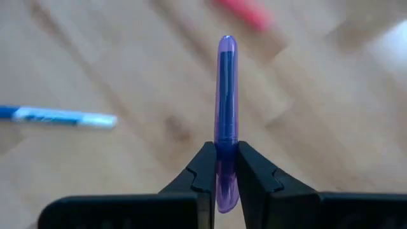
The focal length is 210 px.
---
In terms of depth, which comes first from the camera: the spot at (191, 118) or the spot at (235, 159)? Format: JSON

{"estimate": "spot at (235, 159)"}

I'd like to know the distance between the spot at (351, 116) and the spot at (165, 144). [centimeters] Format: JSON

{"estimate_cm": 20.2}

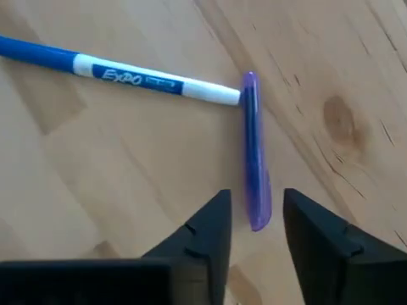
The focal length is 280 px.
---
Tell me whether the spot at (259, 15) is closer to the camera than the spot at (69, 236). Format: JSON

{"estimate": true}

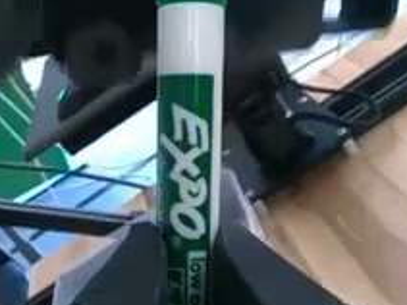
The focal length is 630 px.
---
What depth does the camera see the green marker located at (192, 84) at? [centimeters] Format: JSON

{"estimate_cm": 9.4}

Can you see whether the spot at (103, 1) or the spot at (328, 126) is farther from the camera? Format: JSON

{"estimate": "spot at (328, 126)"}

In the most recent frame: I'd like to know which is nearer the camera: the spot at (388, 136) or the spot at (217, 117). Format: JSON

{"estimate": "spot at (217, 117)"}

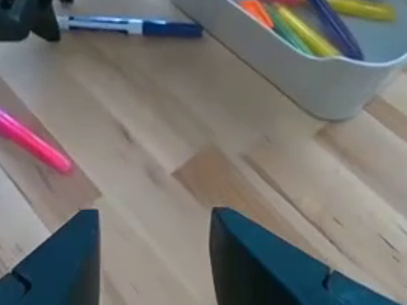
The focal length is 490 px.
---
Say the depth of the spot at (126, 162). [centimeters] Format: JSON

{"estimate_cm": 34.1}

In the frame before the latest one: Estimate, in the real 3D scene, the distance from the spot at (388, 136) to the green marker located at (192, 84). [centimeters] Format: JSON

{"estimate_cm": 55.6}

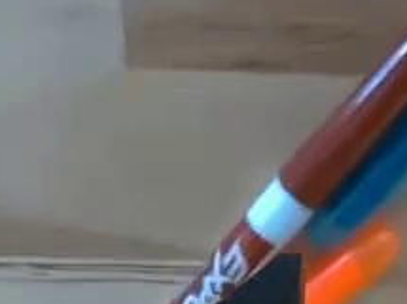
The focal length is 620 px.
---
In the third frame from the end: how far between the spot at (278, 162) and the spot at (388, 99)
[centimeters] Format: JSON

{"estimate_cm": 12.5}

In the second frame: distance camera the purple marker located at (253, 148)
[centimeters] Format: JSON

{"estimate_cm": 15.2}

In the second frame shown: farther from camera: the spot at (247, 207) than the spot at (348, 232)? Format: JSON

{"estimate": true}

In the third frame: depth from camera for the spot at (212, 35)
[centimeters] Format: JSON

{"estimate_cm": 9.4}

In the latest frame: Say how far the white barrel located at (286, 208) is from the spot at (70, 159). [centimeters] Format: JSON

{"estimate_cm": 4.9}

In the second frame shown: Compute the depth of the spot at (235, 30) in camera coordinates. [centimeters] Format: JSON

{"estimate_cm": 15.2}

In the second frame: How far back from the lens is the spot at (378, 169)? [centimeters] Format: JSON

{"estimate_cm": 15.1}

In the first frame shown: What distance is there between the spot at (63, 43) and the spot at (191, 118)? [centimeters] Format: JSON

{"estimate_cm": 15.0}

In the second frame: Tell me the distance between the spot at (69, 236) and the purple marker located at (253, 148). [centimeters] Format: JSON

{"estimate_cm": 12.2}

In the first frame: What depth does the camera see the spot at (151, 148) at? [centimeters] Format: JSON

{"estimate_cm": 20.4}

